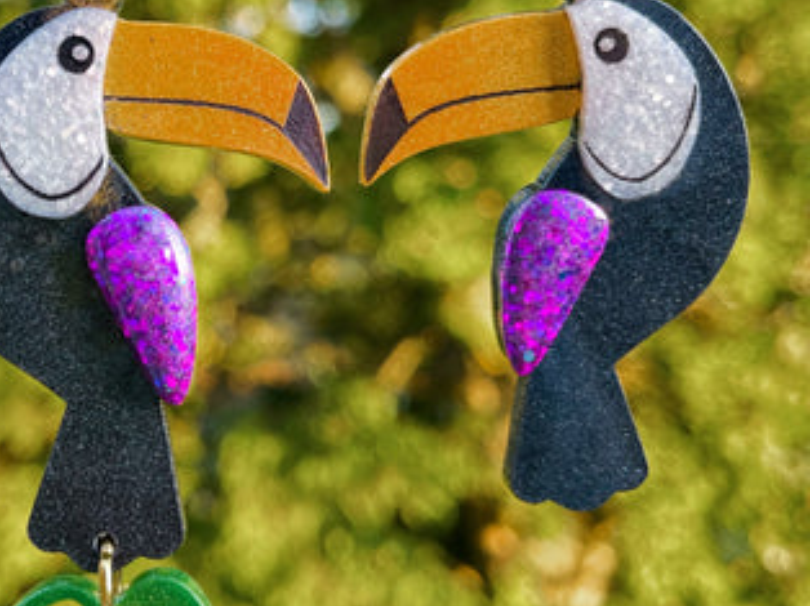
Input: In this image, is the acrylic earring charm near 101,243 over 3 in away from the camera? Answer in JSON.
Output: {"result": true}
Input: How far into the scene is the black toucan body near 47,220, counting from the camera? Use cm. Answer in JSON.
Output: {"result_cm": 10.6}
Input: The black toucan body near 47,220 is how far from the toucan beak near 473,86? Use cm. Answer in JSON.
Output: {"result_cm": 3.5}
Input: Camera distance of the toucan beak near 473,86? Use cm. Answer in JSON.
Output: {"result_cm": 11.0}
